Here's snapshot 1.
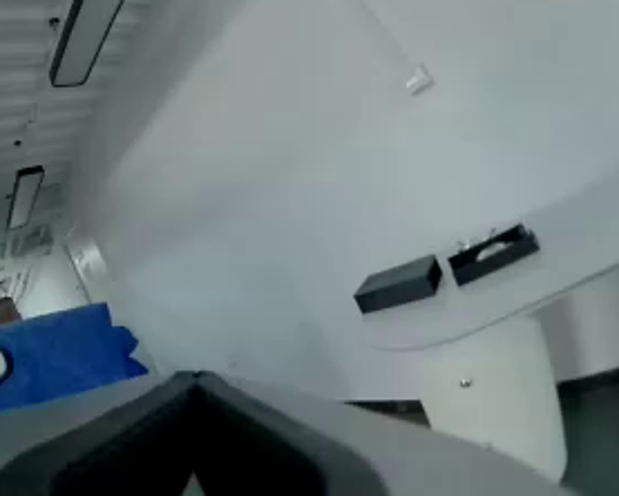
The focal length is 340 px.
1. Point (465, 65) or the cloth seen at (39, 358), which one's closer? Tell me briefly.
The cloth seen at (39, 358), it seems.
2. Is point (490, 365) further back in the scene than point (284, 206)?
No.
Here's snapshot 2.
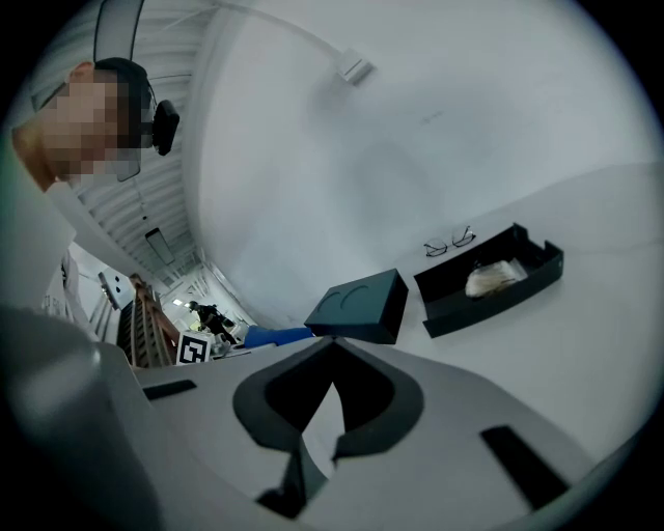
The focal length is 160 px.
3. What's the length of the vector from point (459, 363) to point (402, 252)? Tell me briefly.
Roughly 1.5 ft in a straight line.
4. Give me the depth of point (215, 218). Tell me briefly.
4.2 ft, roughly.
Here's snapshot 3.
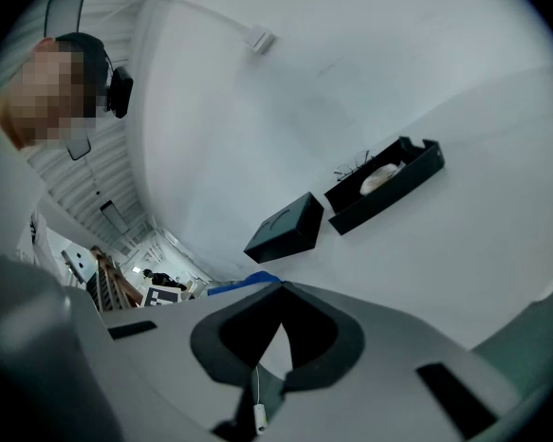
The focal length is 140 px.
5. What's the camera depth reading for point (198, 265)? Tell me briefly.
Around 9.7 ft.
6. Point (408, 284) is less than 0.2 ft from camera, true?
No.
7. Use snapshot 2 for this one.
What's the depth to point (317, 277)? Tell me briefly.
3.1 ft.
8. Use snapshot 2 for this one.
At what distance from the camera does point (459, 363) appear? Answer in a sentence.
Its depth is about 0.5 ft.
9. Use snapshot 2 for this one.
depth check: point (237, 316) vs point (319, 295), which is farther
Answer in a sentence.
Point (237, 316) is further.
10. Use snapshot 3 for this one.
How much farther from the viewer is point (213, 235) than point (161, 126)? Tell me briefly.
Looks like 2.3 ft.
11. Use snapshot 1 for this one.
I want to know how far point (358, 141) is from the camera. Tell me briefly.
Roughly 4.3 ft.
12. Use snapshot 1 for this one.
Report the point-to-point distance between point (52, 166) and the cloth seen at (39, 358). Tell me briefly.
Roughly 10.4 ft.
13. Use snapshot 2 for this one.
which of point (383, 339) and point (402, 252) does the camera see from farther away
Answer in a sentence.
Point (402, 252) is the more distant one.
